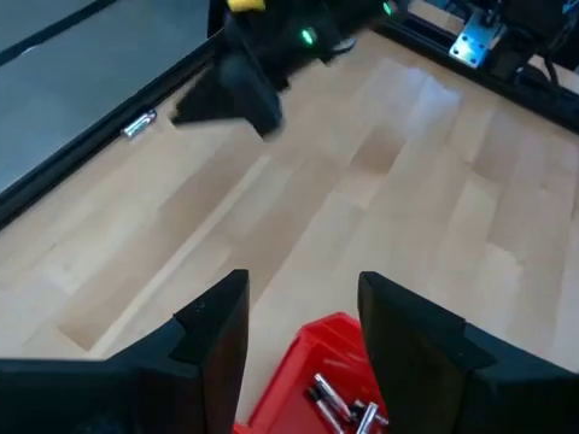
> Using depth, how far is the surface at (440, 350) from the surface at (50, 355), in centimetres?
about 34.3 centimetres
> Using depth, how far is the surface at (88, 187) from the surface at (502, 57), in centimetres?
about 63.8 centimetres
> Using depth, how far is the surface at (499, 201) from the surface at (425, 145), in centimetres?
about 12.1 centimetres
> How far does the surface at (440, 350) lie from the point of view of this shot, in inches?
about 2.6 inches
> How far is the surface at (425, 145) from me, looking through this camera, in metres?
about 0.559 metres
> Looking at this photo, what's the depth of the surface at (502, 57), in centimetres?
about 64.3 centimetres
